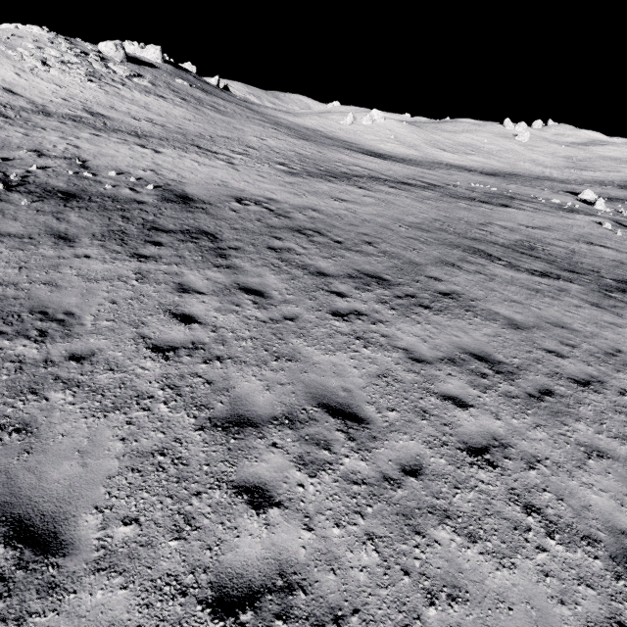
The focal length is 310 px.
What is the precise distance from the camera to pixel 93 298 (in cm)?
690

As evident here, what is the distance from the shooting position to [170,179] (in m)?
15.9

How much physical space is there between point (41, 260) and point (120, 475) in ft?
21.9

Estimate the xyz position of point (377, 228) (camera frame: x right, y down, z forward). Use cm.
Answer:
(301, -397, 1469)

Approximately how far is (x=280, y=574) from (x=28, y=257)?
29.9 feet

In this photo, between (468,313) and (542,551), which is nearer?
(542,551)

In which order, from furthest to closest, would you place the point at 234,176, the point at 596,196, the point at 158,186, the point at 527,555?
the point at 596,196, the point at 234,176, the point at 158,186, the point at 527,555

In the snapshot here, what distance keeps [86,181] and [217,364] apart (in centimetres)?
1277

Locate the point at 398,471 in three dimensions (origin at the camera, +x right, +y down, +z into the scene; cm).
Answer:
(126, 236, 467)

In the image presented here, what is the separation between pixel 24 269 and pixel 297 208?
1084 centimetres

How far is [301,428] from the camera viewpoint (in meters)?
5.01

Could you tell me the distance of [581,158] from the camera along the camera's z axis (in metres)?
78.9

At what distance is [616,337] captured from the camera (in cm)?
947

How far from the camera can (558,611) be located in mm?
3562

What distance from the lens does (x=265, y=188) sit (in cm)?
1755

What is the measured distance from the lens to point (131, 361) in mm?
5578

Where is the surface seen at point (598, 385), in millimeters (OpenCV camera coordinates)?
(6614, 1673, 7285)

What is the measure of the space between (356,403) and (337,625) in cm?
296

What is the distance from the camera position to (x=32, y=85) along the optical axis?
26.9 m

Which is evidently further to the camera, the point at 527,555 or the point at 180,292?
the point at 180,292

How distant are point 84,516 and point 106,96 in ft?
131

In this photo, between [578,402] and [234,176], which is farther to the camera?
[234,176]

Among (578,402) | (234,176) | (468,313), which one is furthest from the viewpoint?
(234,176)
